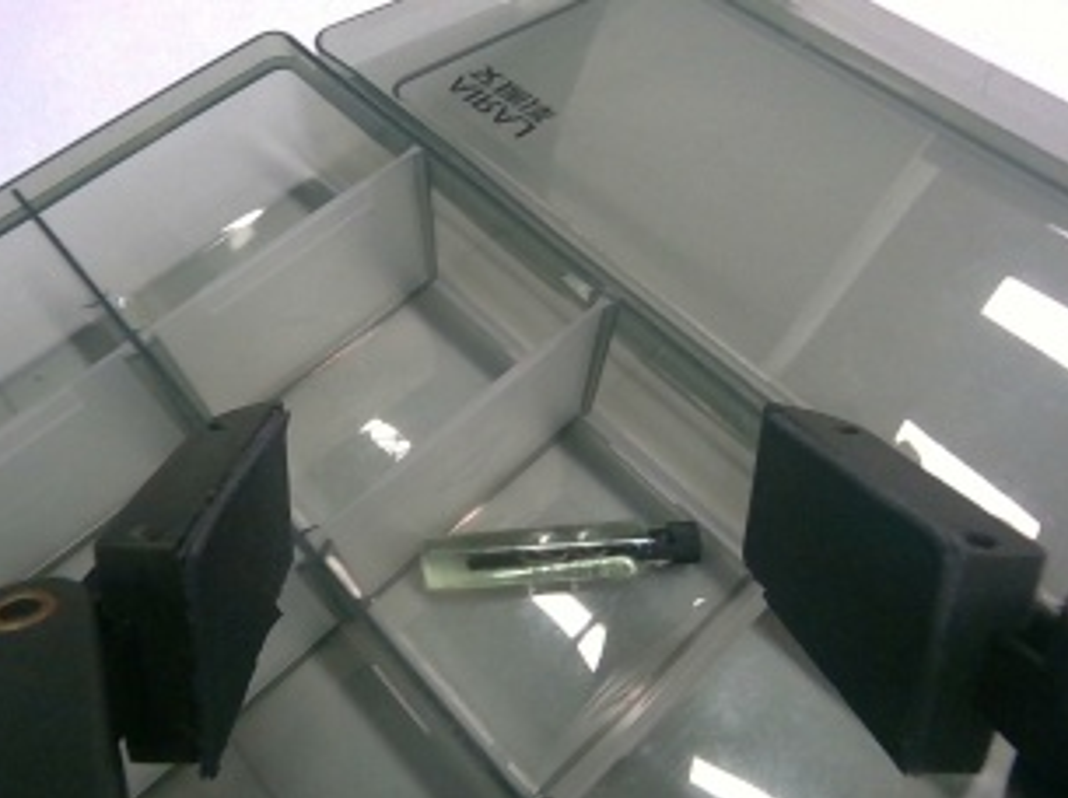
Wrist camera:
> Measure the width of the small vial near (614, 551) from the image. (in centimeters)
The real-world width of the small vial near (614, 551) is close to 1.1 centimeters.
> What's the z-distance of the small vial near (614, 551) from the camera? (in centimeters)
The range from the camera to the small vial near (614, 551) is 14.5 centimeters.
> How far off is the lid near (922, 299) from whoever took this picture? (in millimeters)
The lid near (922, 299) sits 174 millimeters from the camera.
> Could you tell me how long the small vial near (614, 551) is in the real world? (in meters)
In real life, the small vial near (614, 551) is about 0.052 meters long.
